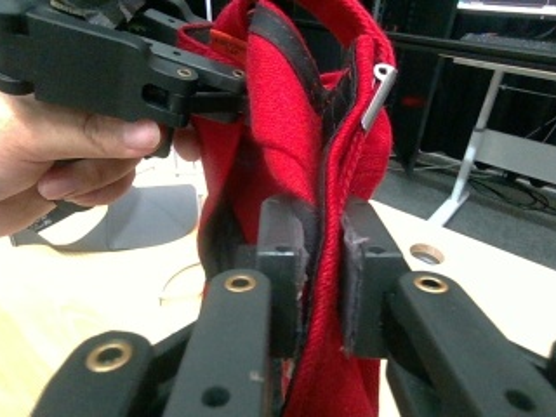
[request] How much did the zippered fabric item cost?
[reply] I can't tell what it cost from this photo.
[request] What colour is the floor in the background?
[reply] The floor in the background is grey.
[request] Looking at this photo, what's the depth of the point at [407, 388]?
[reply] 6.6 centimeters.
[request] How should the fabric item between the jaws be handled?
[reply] Grip it gently but firmly by the fabric, and keep the zipper from snagging in the jaws.
